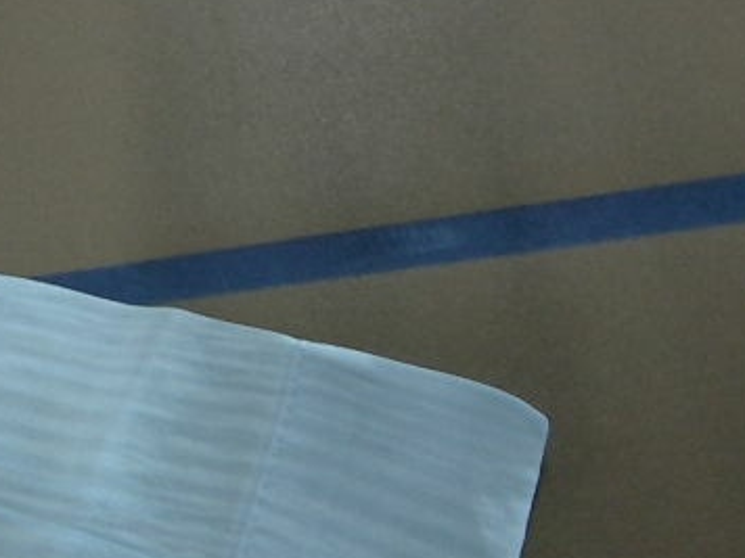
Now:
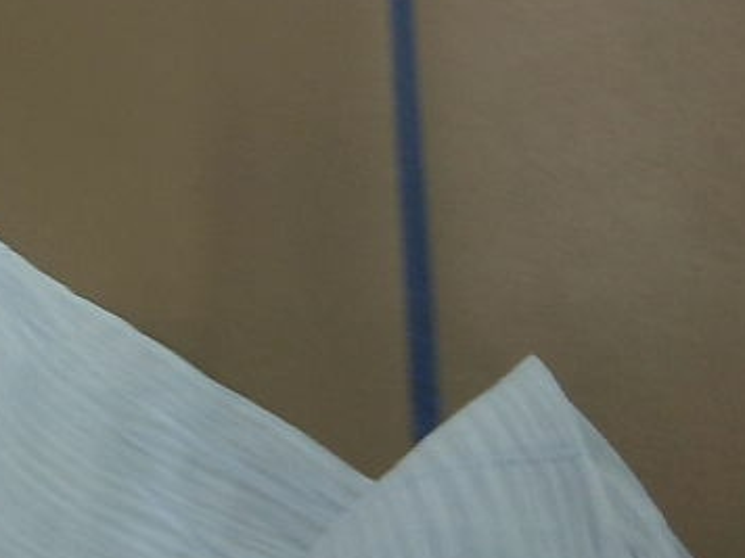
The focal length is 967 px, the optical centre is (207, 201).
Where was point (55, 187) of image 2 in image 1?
out of view
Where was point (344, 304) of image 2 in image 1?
out of view
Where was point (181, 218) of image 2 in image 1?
out of view
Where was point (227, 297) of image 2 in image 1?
out of view
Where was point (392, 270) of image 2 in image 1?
out of view
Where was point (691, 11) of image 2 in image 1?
out of view
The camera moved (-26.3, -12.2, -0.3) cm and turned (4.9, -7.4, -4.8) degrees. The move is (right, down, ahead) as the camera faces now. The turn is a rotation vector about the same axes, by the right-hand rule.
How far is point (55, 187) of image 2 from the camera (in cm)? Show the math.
In image 1: out of view, so can't triangulate
Estimated depth ≈ 40.6 cm
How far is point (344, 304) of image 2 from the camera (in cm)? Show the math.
In image 1: out of view, so can't triangulate
Estimated depth ≈ 34.7 cm
